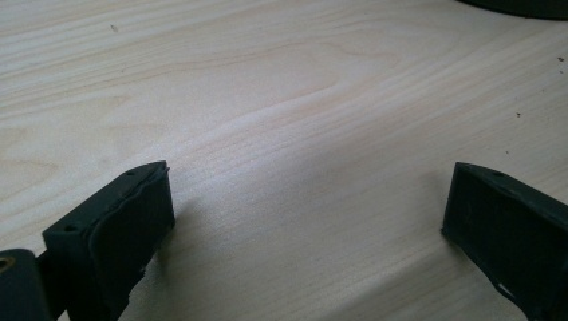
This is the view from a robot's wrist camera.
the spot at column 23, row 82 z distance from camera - 13 cm
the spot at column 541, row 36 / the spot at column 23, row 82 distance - 24 cm
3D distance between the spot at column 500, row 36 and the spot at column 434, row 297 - 13 cm
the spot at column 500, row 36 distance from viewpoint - 14 cm
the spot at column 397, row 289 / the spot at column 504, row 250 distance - 3 cm
